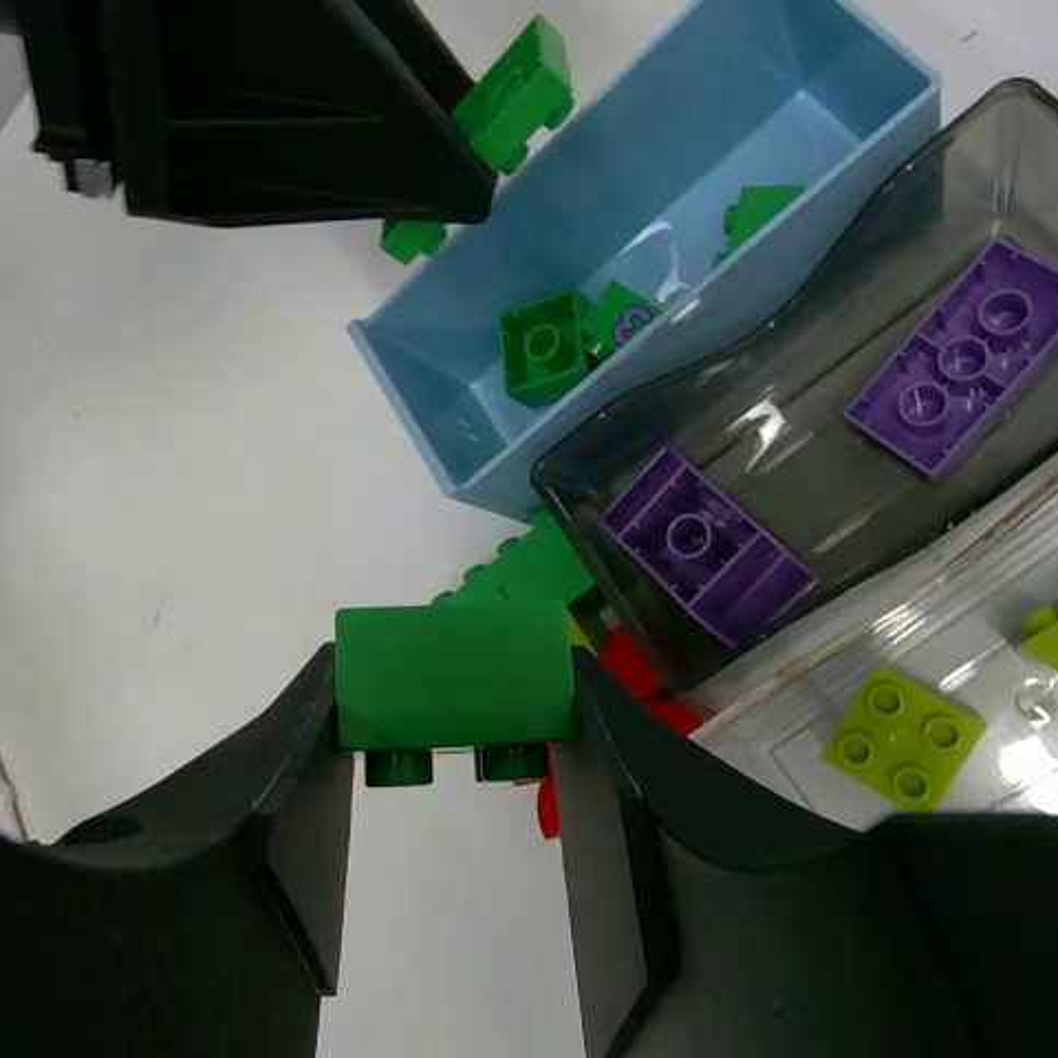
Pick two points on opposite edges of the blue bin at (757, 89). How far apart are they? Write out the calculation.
Physical span: about 8.3 cm
Opposite edges: (555, 139), (739, 335)
Span in pixels = sqrt((739 - 555)^2 + (335 - 139)^2) = 269 px
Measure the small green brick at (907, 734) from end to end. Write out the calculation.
Physical span: about 3.2 cm
Opposite edges: (875, 791), (933, 692)
Span in pixels = sqrt((933 - 875)^2 + (791 - 692)^2) = 115 px
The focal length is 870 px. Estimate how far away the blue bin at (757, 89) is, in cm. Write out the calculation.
Depth = focal length * physical span / span in pixels = 870 * 8.3 / 269 = 26.8 cm
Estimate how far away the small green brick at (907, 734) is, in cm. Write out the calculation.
Depth = focal length * physical span / span in pixels = 870 * 3.2 / 115 = 24.2 cm
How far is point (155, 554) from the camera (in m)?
0.42
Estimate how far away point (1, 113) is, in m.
0.64
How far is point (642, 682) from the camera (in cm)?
26.7
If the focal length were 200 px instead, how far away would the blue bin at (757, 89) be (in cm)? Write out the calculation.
Depth = focal length * physical span / span in pixels = 200 * 8.3 / 269 = 6.2 cm
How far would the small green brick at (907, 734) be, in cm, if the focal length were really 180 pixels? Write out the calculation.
Depth = focal length * physical span / span in pixels = 180 * 3.2 / 115 = 5.0 cm
